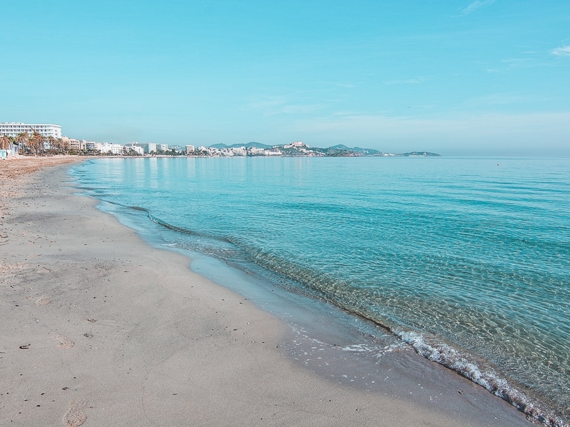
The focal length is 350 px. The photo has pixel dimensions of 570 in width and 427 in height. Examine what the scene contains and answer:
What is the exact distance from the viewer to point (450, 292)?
10155 mm

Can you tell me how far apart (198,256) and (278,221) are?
8.56 m

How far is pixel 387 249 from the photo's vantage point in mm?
14745

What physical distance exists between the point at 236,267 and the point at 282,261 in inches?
71.7

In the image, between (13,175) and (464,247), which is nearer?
(464,247)

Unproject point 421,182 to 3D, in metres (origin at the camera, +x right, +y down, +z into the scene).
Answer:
(18.47, -4.14, 47.90)

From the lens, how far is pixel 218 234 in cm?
1818

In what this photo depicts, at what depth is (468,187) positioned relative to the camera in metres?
41.2

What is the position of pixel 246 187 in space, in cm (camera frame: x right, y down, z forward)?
(-507, -335, 4612)

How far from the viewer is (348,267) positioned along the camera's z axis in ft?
40.7

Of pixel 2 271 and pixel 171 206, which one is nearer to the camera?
pixel 2 271

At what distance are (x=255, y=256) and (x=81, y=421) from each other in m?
9.88

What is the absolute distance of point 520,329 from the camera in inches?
322

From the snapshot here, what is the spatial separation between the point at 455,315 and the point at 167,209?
2278 centimetres

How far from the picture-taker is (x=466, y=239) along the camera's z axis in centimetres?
1657

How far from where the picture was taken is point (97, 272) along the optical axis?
33.8ft

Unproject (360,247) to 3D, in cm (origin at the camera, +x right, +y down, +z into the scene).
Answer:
(325, 145, 1514)

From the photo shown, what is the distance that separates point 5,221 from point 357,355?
1808 cm

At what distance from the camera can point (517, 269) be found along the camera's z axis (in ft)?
40.3

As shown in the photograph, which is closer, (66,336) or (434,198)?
(66,336)

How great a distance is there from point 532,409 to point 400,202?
2482 centimetres

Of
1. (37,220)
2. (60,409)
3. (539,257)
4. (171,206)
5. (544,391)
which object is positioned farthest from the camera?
(171,206)

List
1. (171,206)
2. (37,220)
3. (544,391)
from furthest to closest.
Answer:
1. (171,206)
2. (37,220)
3. (544,391)
